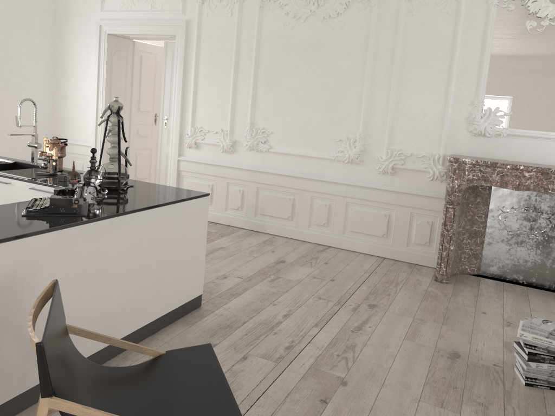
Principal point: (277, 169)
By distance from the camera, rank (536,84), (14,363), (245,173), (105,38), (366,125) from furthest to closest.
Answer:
(105,38) > (245,173) > (366,125) > (536,84) > (14,363)

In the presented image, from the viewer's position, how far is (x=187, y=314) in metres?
3.51

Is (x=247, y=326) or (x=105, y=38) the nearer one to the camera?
(x=247, y=326)

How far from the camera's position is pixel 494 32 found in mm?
4760

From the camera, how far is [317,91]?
5579 mm

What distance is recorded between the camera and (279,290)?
4156 millimetres

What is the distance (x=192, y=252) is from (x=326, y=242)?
2.51m

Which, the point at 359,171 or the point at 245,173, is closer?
the point at 359,171

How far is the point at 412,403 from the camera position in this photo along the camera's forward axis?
2.66 m

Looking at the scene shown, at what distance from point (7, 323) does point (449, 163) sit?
3850 mm

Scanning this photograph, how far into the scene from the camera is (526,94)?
4.68 meters

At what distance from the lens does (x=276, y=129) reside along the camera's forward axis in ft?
19.2

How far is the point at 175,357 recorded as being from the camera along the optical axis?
2167 millimetres

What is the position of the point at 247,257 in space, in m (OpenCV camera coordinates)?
(-0.31, 0.91, 4.98)

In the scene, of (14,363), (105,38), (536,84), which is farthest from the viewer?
(105,38)

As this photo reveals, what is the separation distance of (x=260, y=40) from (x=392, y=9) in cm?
160

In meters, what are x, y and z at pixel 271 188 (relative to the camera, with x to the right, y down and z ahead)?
(-0.07, 0.23, 5.92)

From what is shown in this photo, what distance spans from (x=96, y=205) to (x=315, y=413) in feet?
5.58

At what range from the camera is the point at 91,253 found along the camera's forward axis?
2.58 metres

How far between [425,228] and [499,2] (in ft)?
7.87

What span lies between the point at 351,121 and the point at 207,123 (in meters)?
1.94

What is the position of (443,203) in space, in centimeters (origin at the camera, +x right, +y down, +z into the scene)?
(175, 36, 506)

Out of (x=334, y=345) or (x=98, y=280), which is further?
(x=334, y=345)
